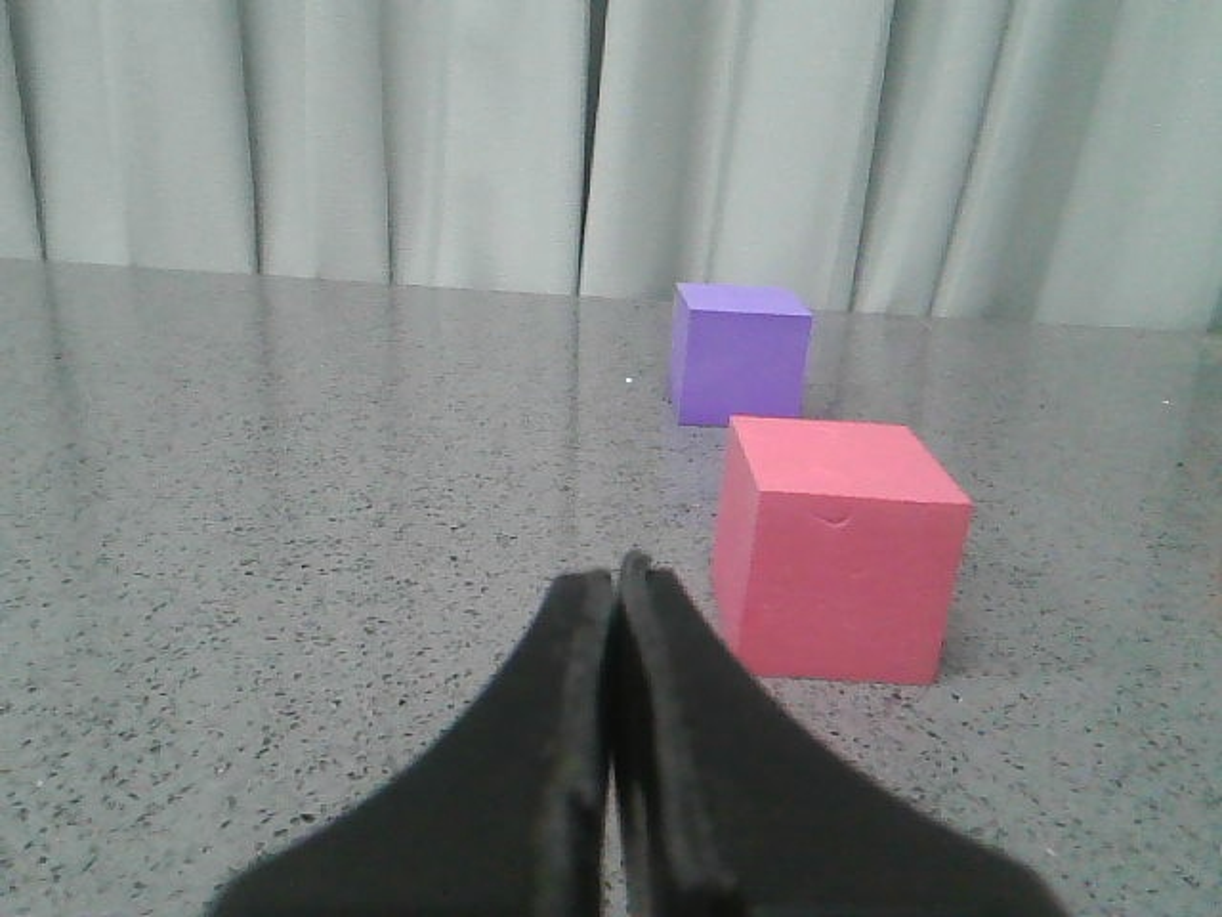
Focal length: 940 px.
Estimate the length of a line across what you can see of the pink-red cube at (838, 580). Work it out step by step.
Real size: about 8.1 cm
Edges: (833, 677), (848, 423)
Apparent size = sqrt((848 - 833)^2 + (677 - 423)^2) = 254 px
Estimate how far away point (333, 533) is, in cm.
34.1
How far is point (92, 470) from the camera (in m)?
0.374
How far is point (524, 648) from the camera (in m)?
0.092
